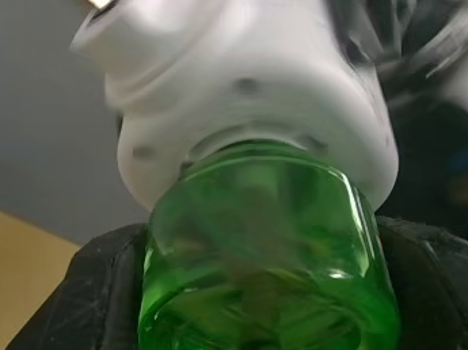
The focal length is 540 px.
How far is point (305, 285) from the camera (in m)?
0.077
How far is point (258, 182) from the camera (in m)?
0.089
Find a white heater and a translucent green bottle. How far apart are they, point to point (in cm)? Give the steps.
White heater: at (234, 67), depth ≈ 9.4 cm
Translucent green bottle: at (261, 286), depth ≈ 7.9 cm
Difference in the image plane ≈ 3.6 cm
Depth difference = 9.4 - 7.9 = 1.5 cm
Total distance = √(difference in the image plane² + depth difference²) = √(3.6² + 1.5²) = 3.9 cm
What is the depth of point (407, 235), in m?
0.088
